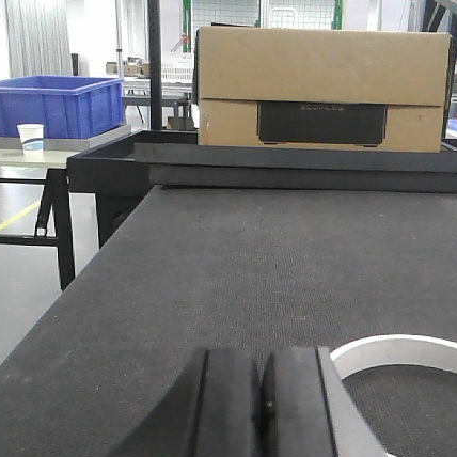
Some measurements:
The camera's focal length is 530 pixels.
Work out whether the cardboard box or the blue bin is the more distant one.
The blue bin.
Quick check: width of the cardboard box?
Roughly 20.8cm.
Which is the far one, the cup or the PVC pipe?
The cup.
